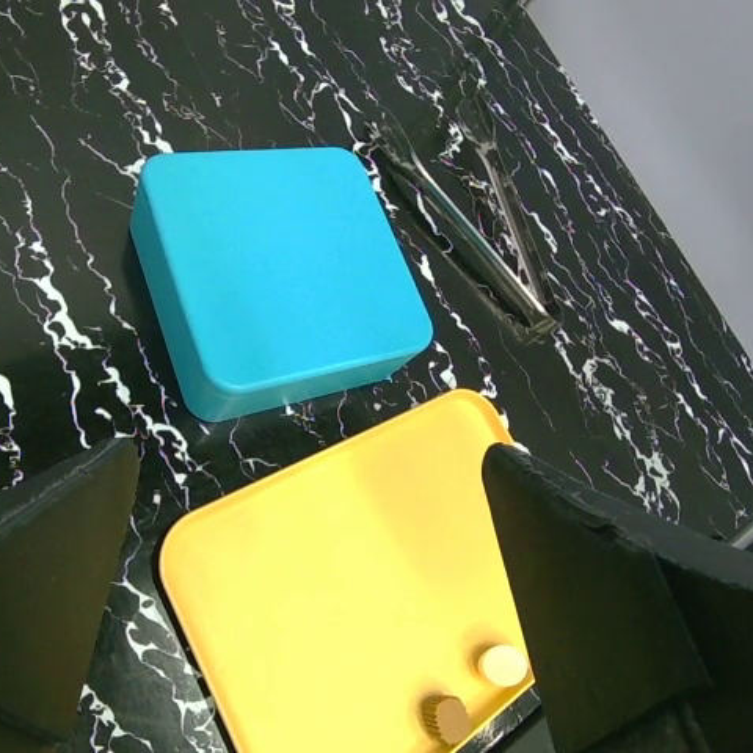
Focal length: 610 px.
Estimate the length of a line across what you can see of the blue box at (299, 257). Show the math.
Physical size ≈ 18.9 cm
Edge pixels: (153, 304), (389, 229)
Size in the image = √((389 - 153)² + (304 - 229)²) = 248 px
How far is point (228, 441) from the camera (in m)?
0.44
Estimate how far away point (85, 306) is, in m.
0.43
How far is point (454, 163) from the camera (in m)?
0.64
